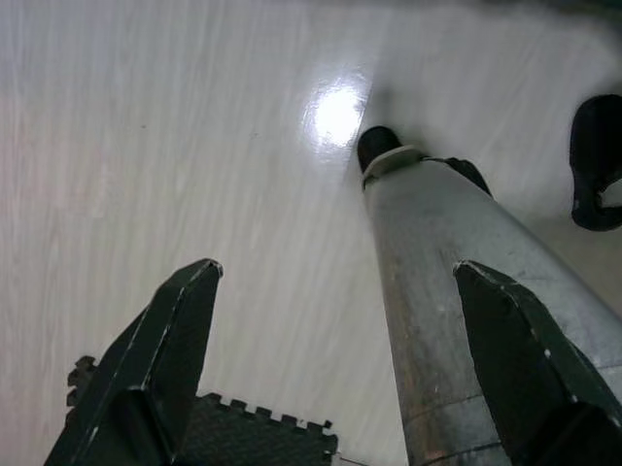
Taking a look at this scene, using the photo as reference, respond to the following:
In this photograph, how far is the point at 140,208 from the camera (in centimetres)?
68.3

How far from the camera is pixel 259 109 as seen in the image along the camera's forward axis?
0.61m

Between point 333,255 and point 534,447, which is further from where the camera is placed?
point 333,255

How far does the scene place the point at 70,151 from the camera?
67.0 centimetres

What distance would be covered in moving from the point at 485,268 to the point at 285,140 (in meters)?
0.55

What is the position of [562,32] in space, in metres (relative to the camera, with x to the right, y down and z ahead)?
(0.337, -0.270, 0.538)

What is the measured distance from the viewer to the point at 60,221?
28.03 inches

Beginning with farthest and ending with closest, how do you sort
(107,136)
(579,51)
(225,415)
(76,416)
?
(225,415)
(107,136)
(579,51)
(76,416)

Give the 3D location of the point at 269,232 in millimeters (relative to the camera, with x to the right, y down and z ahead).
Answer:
(-75, 2, 671)

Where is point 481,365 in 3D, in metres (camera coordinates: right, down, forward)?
(0.040, 0.032, 0.095)

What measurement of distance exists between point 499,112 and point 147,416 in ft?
2.05

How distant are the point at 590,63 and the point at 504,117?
4.94 inches

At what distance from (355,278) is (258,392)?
0.30 metres

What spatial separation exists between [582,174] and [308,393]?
1.942 ft

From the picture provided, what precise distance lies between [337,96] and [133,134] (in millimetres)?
336

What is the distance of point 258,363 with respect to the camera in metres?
0.75

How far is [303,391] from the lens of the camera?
0.76 m

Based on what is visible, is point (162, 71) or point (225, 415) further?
point (225, 415)

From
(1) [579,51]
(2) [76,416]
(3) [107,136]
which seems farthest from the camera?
(3) [107,136]

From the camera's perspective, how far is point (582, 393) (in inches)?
2.57

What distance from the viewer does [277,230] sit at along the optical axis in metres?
0.67

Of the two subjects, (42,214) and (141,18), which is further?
(42,214)

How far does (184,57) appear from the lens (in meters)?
0.60
